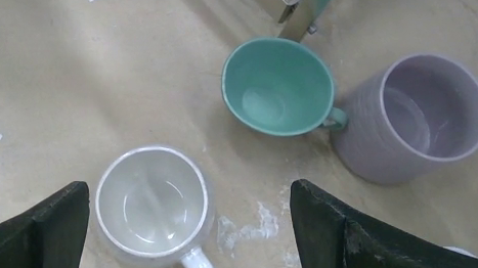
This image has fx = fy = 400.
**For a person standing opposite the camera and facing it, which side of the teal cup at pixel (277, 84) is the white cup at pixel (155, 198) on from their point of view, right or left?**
Right

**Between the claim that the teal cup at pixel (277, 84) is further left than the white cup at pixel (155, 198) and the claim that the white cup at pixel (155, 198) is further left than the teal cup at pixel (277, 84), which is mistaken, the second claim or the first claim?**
The first claim

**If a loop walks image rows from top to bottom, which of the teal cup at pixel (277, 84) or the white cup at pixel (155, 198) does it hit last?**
The white cup

